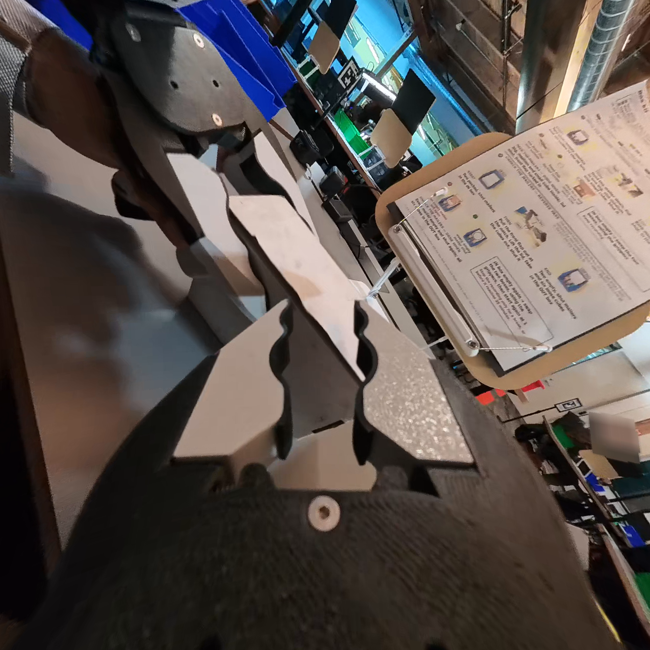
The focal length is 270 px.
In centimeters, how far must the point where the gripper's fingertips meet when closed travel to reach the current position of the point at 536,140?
47.3

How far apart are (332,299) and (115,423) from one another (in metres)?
0.141

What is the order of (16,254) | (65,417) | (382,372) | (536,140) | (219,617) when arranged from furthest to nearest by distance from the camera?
(536,140)
(16,254)
(65,417)
(382,372)
(219,617)

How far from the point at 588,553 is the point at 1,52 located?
315.4 centimetres

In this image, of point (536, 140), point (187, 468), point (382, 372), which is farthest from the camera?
point (536, 140)

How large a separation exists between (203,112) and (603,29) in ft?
12.586

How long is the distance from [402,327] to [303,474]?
49.1cm

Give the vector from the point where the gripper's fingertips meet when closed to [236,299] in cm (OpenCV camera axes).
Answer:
(-5.2, -0.1, 0.9)

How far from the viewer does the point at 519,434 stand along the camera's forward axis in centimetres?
402.4

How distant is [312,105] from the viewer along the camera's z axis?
2.231 meters

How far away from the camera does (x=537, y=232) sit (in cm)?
37.1

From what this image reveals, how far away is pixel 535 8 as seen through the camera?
7.744ft

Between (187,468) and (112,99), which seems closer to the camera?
(187,468)

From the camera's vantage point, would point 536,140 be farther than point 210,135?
Yes

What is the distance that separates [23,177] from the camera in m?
0.184

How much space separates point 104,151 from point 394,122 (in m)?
2.247

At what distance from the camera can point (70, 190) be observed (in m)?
0.205

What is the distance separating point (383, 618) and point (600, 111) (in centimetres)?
67.0

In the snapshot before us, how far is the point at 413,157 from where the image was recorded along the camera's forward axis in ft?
8.786

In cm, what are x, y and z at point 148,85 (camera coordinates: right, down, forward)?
(-8.0, -10.9, 12.4)

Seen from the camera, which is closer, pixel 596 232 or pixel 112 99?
pixel 112 99

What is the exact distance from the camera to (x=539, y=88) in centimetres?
329.6

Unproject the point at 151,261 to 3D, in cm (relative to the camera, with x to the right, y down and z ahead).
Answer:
(-14.4, -5.2, 22.5)

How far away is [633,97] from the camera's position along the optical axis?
42.1 cm

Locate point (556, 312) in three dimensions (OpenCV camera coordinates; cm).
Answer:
(29.6, -1.6, 34.9)

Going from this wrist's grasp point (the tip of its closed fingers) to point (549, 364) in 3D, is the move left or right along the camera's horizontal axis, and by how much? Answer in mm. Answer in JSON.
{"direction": "right", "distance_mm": 286}

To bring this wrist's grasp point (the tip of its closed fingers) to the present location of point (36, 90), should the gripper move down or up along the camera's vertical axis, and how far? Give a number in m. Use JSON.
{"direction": "up", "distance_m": 0.107}
